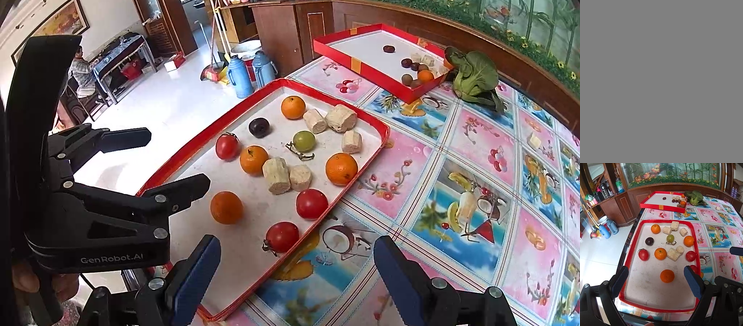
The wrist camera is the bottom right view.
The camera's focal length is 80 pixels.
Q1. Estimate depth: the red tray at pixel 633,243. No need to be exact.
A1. I'd say 24 cm.

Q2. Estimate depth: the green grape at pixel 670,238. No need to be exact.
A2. I'd say 25 cm.

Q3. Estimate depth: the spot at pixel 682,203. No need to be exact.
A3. I'd say 39 cm.

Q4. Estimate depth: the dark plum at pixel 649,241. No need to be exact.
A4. I'd say 25 cm.

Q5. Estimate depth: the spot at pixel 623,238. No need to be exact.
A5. I'd say 134 cm.

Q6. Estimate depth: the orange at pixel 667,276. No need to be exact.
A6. I'd say 18 cm.

